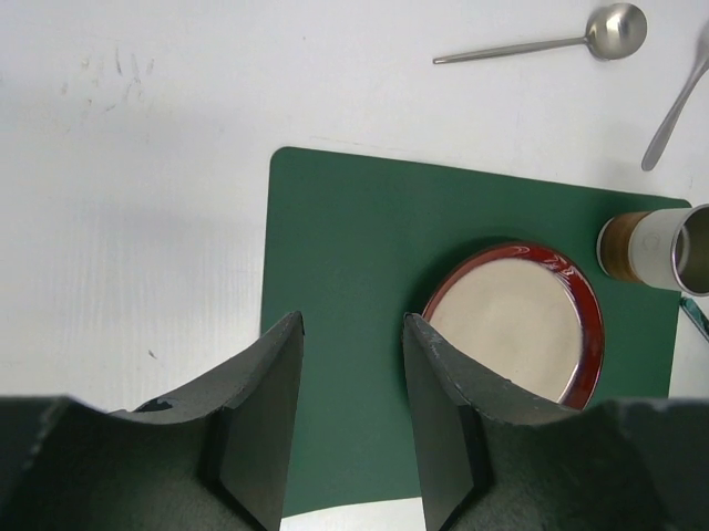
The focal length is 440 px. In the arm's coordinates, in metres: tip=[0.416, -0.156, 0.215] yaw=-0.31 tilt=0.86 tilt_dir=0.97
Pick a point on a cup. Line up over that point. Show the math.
Cup: pixel (658, 248)
Going straight down, the gripper lands at: (275, 277)
Offset right in the picture ≈ 0.307 m
Offset up in the picture ≈ 0.022 m
Picture right, in the arm's axes = (cos(yaw), sin(yaw)) = (cos(-0.31), sin(-0.31)) = (0.952, -0.305)
Picture up, in the arm's axes = (-sin(yaw), cos(yaw)) = (0.305, 0.952)
Move = offset right × picture right + offset up × picture up = 0.307 × (0.952, -0.305) + 0.022 × (0.305, 0.952) = (0.299, -0.073) m
Goal = tip + move = (0.416, -0.156) + (0.299, -0.073) = (0.715, -0.229) m
Length of the move = √(0.299² + (-0.073)²) = 0.308 m
Lined up to begin with (within 0.02 m)? 0.308 ≥ 0.02, so no
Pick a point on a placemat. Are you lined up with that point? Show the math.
Placemat: pixel (366, 231)
Going straight down, the gripper lands at: (275, 277)
Offset right in the picture ≈ 0.074 m
Offset up in the picture ≈ 0.036 m
Picture right, in the arm's axes = (cos(yaw), sin(yaw)) = (cos(-0.31), sin(-0.31)) = (0.952, -0.305)
Picture up, in the arm's axes = (-sin(yaw), cos(yaw)) = (0.305, 0.952)
Move = offset right × picture right + offset up × picture up = 0.074 × (0.952, -0.305) + 0.036 × (0.305, 0.952) = (0.081, 0.012) m
Goal = tip + move = (0.416, -0.156) + (0.081, 0.012) = (0.497, -0.144) m
Length of the move = √(0.081² + 0.012²) = 0.082 m
Lined up (within 0.02 m)? 0.082 ≥ 0.02, so no
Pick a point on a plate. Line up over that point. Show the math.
Plate: pixel (517, 309)
Going straight down, the gripper lands at: (275, 277)
Offset right in the picture ≈ 0.217 m
Offset up in the picture ≈ -0.034 m
Picture right, in the arm's axes = (cos(yaw), sin(yaw)) = (cos(-0.31), sin(-0.31)) = (0.952, -0.305)
Picture up, in the arm's axes = (-sin(yaw), cos(yaw)) = (0.305, 0.952)
Move = offset right × picture right + offset up × picture up = 0.217 × (0.952, -0.305) + (-0.034) × (0.305, 0.952) = (0.196, -0.099) m
Goal = tip + move = (0.416, -0.156) + (0.196, -0.099) = (0.612, -0.255) m
Length of the move = √(0.196² + (-0.099)²) = 0.220 m
Lined up to begin with (within 0.02 m)? 0.220 ≥ 0.02, so no
